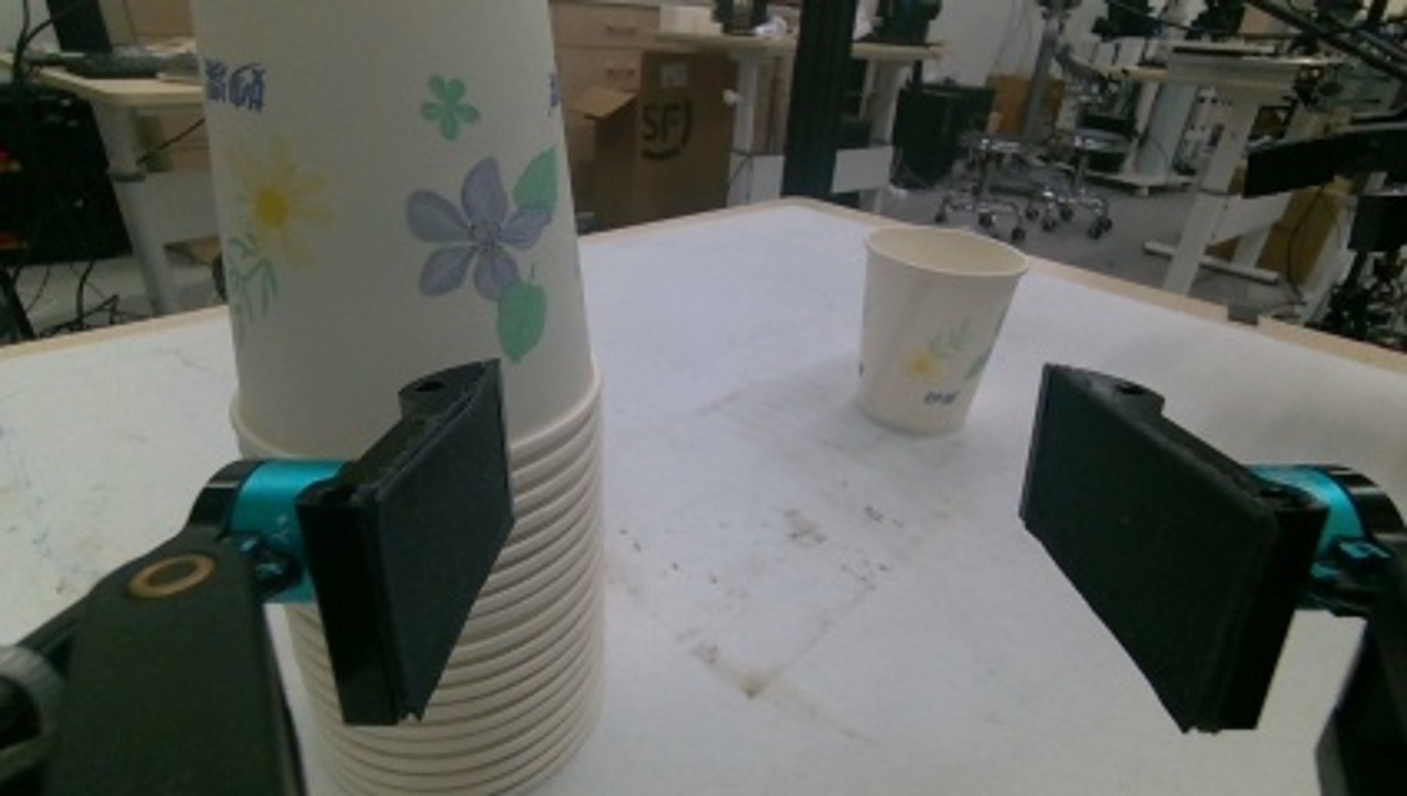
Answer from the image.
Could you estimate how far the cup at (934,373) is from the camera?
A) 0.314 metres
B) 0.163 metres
A) 0.314 metres
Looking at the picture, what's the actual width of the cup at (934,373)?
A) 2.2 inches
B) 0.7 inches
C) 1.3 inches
A) 2.2 inches
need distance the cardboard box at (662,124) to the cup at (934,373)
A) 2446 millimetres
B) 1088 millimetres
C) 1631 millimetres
A) 2446 millimetres
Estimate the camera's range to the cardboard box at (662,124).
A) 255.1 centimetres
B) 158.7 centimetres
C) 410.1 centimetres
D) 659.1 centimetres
A) 255.1 centimetres
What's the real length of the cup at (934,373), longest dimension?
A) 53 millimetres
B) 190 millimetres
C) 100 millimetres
C) 100 millimetres
